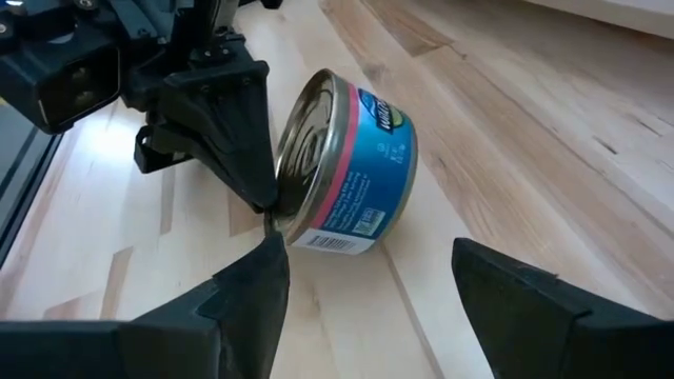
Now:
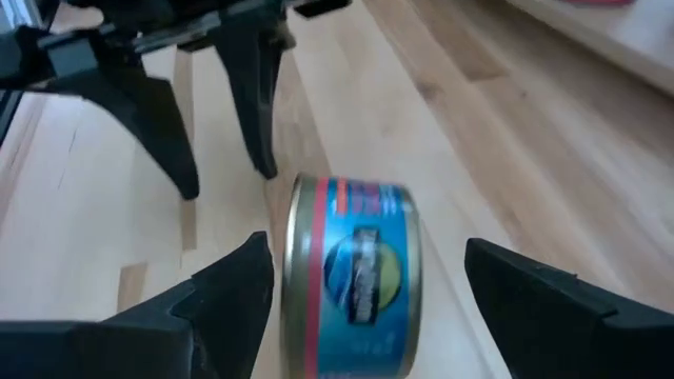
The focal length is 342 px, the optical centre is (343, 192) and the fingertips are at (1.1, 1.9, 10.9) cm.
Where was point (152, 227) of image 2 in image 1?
[139, 221]
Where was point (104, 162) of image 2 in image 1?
[110, 179]
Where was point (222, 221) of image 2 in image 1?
[192, 208]
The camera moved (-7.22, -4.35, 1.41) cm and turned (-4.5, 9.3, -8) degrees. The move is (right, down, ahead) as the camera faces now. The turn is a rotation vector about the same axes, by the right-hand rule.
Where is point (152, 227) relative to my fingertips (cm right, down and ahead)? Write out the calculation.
Same point in image 1: (139, 221)
Lens distortion: small
Without the rotation = (139, 221) rotated by (4.5, -9.3, 8) degrees = (55, 160)
Parallax in x = 55 − 152 = -97 px
Pixels from centre = 55 − 343 = -288 px
Depth = (focal length × move right − pixels from centre × move ahead) ÷ parallax = (342 × (-7.22) − (-288) × 1.41) ÷ (-97) = (-2469.24 − (-406.08)) ÷ (-97) = -2063.16 ÷ (-97) = 21.3 cm
Right of the camera ≈ -12.1 cm
Down from the camera ≈ 2.2 cm
Offset = (right, down, depth) − fingertips = (-12.1, 2.2, 21.3) − (1.1, 1.9, 10.9) = (-13.2, 0.3, 10.4) cm
Between the fingers? no
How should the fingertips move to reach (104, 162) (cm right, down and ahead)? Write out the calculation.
Same point in image 1: (110, 179)
Lens distortion: small
Without the rotation = (110, 179) rotated by (4.5, -9.3, 8) degrees = (22, 107)
Parallax in x = 22 − 104 = -82 px
Pixels from centre = 22 − 343 = -321 px
Depth = (focal length × move right − pixels from centre × move ahead) ÷ parallax = (342 × (-7.22) − (-321) × 1.41) ÷ (-82) = (-2469.24 − (-452.61)) ÷ (-82) = -2016.63 ÷ (-82) = 24.6 cm
Right of the camera ≈ -17.4 cm
Down from the camera ≈ -2.2 cm
Offset = (right, down, depth) − fingertips = (-17.4, -2.2, 24.6) − (1.1, 1.9, 10.9) = (-18.5, -4.1, 13.7) cm
Between the fingers? no
